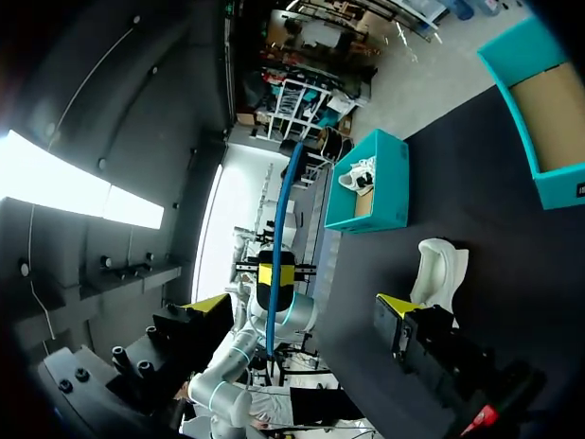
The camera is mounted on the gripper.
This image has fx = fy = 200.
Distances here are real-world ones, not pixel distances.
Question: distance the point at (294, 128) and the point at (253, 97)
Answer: 5.6 ft.

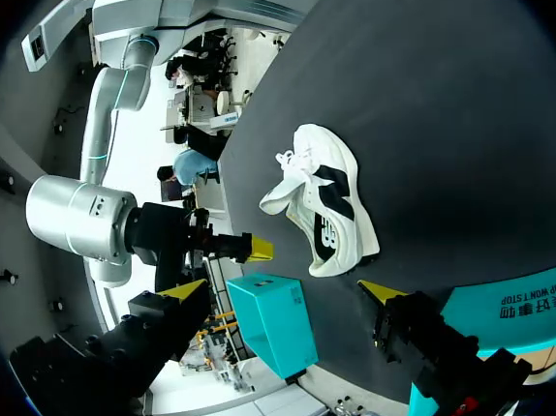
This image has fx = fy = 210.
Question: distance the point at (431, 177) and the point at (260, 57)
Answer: 8.9 ft.

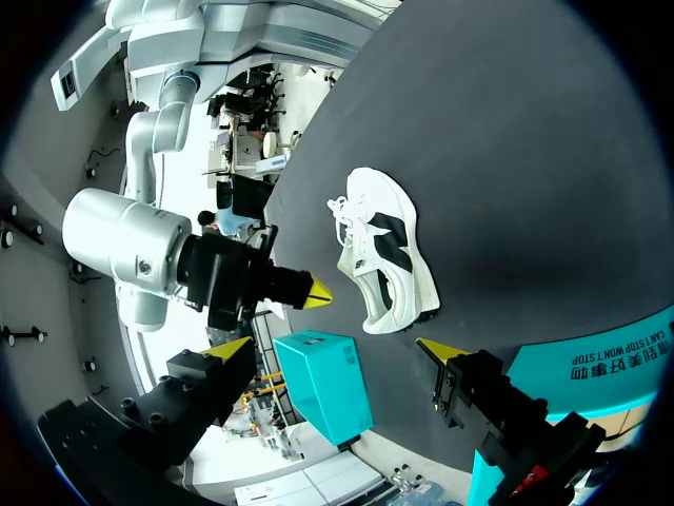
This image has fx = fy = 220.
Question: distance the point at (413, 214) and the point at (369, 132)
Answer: 0.7 ft.

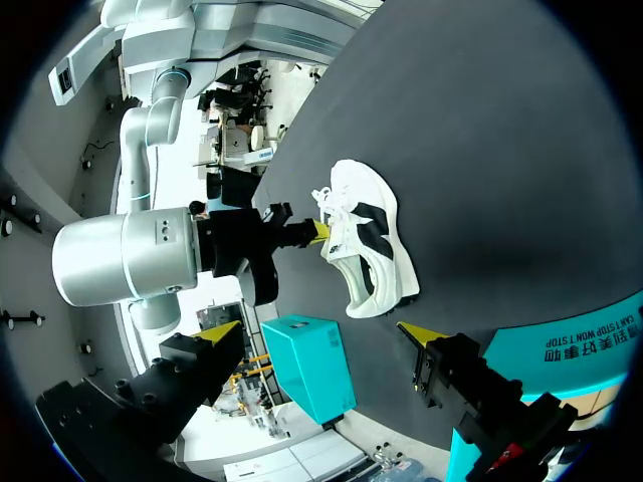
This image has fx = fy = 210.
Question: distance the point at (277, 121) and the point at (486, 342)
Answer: 10.6 ft.

